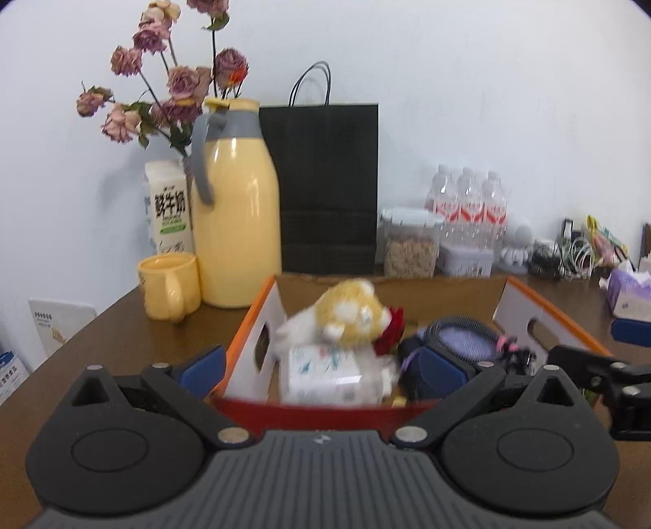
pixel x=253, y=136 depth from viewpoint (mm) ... 410
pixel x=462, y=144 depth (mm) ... 599
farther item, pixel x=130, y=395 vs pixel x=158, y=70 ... pixel x=158, y=70
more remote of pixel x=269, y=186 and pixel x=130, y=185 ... pixel x=130, y=185
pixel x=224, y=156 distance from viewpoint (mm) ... 389
